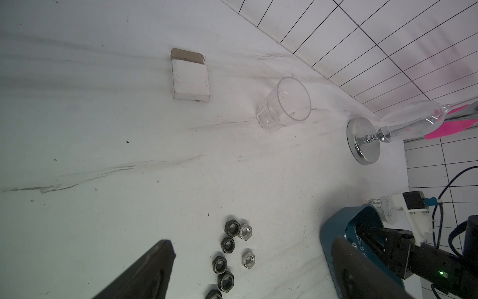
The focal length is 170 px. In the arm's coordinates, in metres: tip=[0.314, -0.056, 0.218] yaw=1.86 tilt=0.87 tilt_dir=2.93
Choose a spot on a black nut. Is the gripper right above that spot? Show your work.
Black nut: pixel (231, 228)
Where the gripper would land: (181, 215)
Error right in the picture ~ 0.087 m
Error up in the picture ~ -0.025 m
Picture right, in the arm's axes = (cos(yaw), sin(yaw)) = (cos(1.86), sin(1.86)) = (-0.285, 0.958)
Picture up, in the arm's axes = (-sin(yaw), cos(yaw)) = (-0.958, -0.285)
Move = error right * picture right + error up * picture up = 0.087 * (-0.285, 0.958) + (-0.025) * (-0.958, -0.285) = (-0.001, 0.090) m
Target = tip + move = (0.314, -0.056) + (-0.001, 0.090) = (0.313, 0.034) m
Distance to move = sqrt((-0.001)**2 + 0.090**2) = 0.090 m
Lined up (within 0.02 m)? 0.090 >= 0.02, so no
